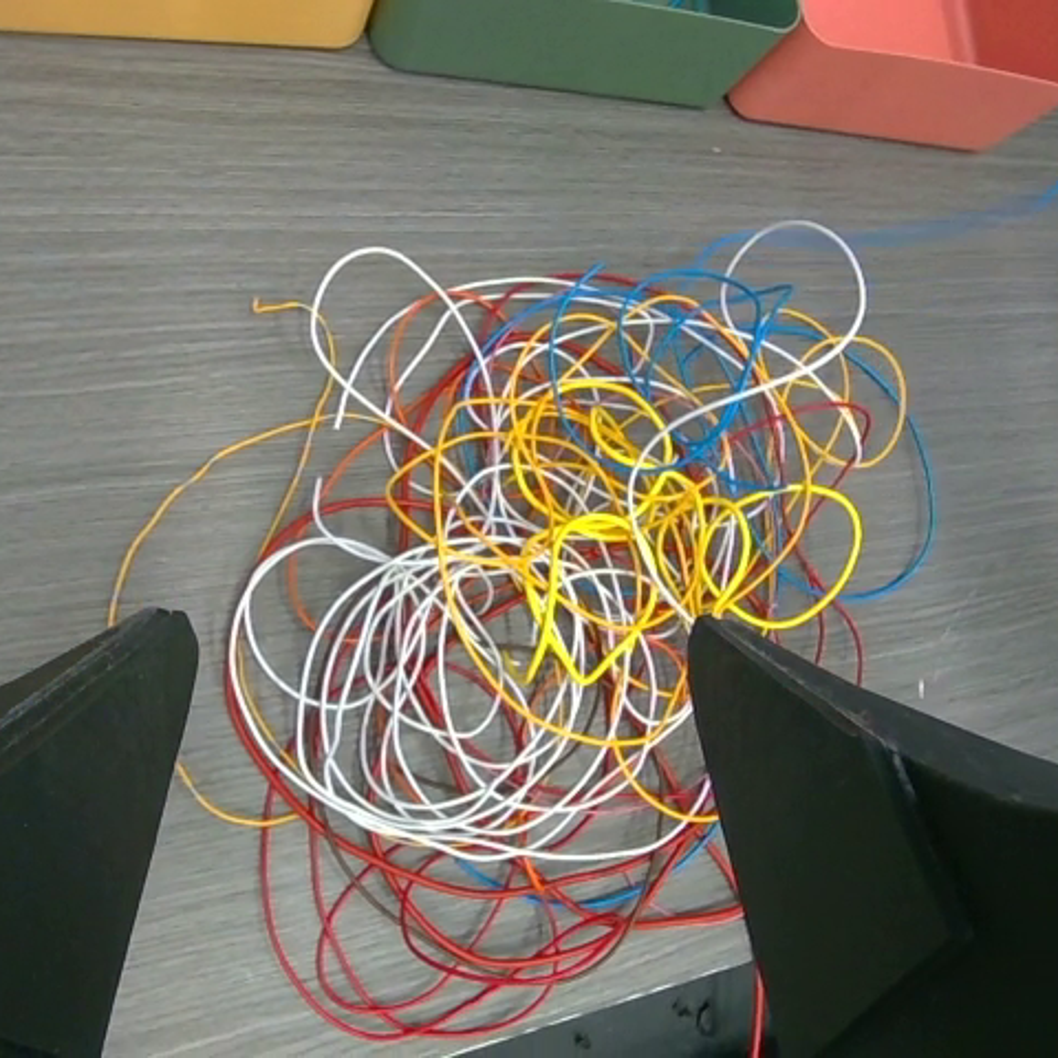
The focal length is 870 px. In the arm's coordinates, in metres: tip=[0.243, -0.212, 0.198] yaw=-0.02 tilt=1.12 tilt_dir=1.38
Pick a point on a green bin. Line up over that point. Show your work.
Green bin: pixel (635, 49)
Where the gripper would land: (280, 681)
Offset right in the picture ≈ 0.134 m
Offset up in the picture ≈ 0.268 m
Picture right, in the arm's axes = (cos(yaw), sin(yaw)) = (cos(-0.02), sin(-0.02)) = (1.000, -0.020)
Picture up, in the arm's axes = (-sin(yaw), cos(yaw)) = (0.020, 1.000)
Move = offset right × picture right + offset up × picture up = 0.134 × (1.000, -0.020) + 0.268 × (0.020, 1.000) = (0.139, 0.265) m
Target = tip + move = (0.243, -0.212) + (0.139, 0.265) = (0.382, 0.053) m
Length of the move = √(0.139² + 0.265²) = 0.299 m
Already lined up (within 0.02 m)? 0.299 ≥ 0.02, so no
